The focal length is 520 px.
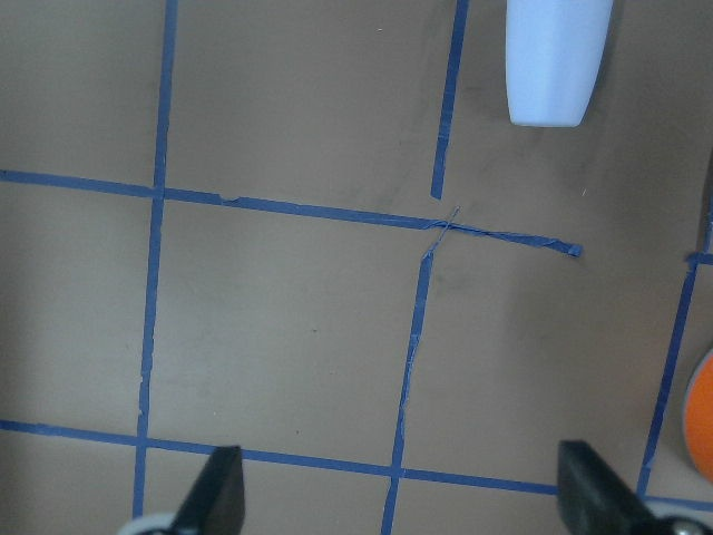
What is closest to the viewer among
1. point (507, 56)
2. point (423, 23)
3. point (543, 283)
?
point (507, 56)

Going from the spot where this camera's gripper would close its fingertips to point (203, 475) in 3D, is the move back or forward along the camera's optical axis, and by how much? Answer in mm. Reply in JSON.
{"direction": "back", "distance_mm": 32}

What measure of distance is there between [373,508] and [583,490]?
1.358 feet

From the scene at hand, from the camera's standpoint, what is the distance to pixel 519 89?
39.5 cm

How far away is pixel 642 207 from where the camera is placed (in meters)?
0.45

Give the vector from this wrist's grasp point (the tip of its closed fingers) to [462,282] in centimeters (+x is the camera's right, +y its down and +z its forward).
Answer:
(8.2, -4.6, 30.5)

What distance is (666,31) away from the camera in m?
0.43

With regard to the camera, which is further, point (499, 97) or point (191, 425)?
point (191, 425)

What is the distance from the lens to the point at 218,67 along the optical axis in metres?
0.44

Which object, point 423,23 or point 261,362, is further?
point 261,362

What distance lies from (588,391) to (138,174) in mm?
453

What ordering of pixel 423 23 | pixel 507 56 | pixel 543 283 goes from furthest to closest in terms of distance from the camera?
pixel 543 283, pixel 423 23, pixel 507 56

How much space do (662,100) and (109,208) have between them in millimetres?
489

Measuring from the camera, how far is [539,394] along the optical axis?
0.48 metres

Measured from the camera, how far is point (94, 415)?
19.25 inches

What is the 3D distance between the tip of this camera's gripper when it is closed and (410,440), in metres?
0.35

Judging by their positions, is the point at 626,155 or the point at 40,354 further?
the point at 40,354

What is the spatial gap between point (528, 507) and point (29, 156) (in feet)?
1.84

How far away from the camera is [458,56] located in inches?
17.18

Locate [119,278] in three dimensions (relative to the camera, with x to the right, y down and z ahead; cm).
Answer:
(-21.6, 0.8, 46.8)

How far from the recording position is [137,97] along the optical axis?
44.4 cm

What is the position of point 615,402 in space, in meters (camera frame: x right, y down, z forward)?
(0.240, 0.124, 0.481)

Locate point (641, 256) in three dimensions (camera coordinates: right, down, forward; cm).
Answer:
(25.2, -1.1, 45.9)

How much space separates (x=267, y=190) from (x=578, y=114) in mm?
259

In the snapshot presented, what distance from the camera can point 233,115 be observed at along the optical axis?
0.45m

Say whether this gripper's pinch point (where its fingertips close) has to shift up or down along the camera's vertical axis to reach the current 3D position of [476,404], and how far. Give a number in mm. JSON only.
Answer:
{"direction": "down", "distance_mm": 68}

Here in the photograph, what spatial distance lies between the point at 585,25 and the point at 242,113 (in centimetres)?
27.6
